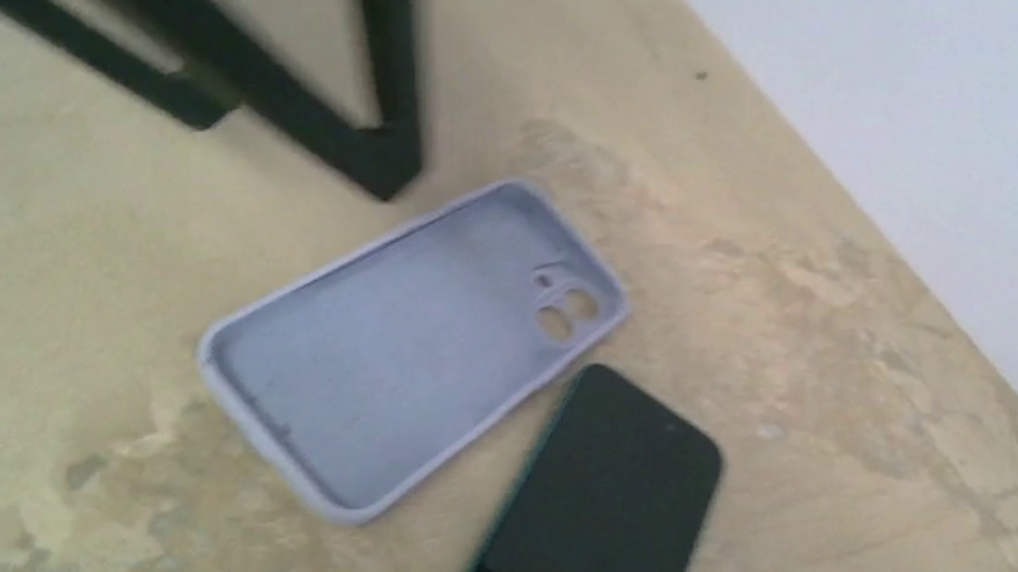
Prompt: How about the phone case at pixel (367,371), does it exceed 18 centimetres across?
a) No b) Yes
Response: a)

